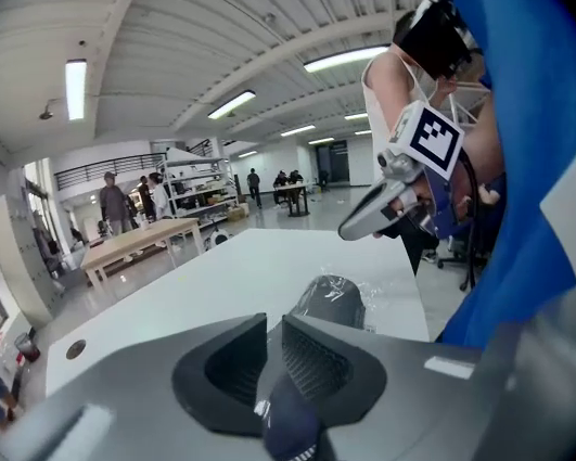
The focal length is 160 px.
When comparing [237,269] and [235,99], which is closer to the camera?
[237,269]

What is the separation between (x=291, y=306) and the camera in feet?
0.867

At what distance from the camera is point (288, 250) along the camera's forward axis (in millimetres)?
486

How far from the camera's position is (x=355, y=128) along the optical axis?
5.441 meters

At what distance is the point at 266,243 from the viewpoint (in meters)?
0.556

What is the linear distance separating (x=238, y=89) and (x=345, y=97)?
2740mm

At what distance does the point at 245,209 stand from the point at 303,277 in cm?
465.5

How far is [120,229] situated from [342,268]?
3723 mm

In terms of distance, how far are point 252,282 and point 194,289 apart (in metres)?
0.141

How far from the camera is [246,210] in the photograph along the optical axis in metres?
4.796

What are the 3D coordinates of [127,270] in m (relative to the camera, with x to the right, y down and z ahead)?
(-2.897, 0.720, 2.112)

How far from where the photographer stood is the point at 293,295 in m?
0.293

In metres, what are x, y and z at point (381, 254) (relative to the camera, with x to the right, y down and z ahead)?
(0.238, 0.059, 0.388)

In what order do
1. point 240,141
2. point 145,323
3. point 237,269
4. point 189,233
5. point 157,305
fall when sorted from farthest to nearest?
point 240,141, point 189,233, point 237,269, point 157,305, point 145,323

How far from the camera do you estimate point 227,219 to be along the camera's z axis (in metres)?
4.662

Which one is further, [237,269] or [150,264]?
[150,264]

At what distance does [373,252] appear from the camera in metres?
0.405
